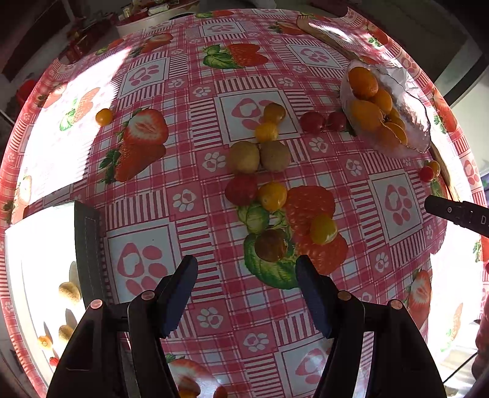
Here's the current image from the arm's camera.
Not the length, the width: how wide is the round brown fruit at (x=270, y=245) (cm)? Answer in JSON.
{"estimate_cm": 2.2}
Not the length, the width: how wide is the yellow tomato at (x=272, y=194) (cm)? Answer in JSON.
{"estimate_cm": 2.1}
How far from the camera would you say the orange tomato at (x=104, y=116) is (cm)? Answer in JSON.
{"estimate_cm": 15.0}
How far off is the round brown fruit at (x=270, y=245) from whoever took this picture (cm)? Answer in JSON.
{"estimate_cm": 12.5}
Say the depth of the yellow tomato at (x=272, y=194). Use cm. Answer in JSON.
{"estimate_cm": 13.2}
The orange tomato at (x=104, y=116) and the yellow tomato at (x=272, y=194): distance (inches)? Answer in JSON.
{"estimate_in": 8.0}
